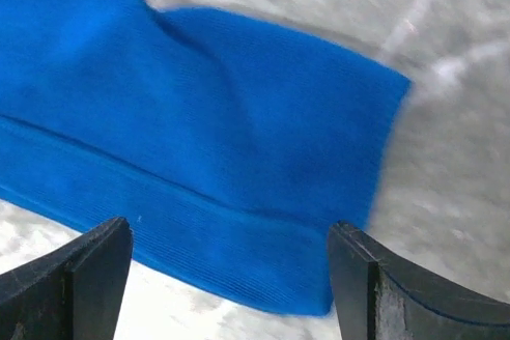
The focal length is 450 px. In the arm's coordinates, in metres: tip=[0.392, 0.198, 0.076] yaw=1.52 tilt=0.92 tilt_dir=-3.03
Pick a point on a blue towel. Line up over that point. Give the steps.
Blue towel: at (187, 119)
Spot straight below the gripper: (262, 219)
Gap right in the picture ≈ -0.036 m
Gap up in the picture ≈ 0.047 m
Picture right, in the arm's axes = (cos(yaw), sin(yaw)) = (cos(1.52), sin(1.52)) = (0.051, 0.999)
Picture up, in the arm's axes = (-sin(yaw), cos(yaw)) = (-0.999, 0.051)
Move = gap right × picture right + gap up × picture up = -0.036 × (0.051, 0.999) + 0.047 × (-0.999, 0.051) = (-0.049, -0.034) m
Target = tip + move = (0.392, 0.198) + (-0.049, -0.034) = (0.343, 0.164) m
Distance to move = √((-0.049)² + (-0.034)²) = 0.060 m
Lined up already (within 0.02 m)? 0.060 ≥ 0.02, so no
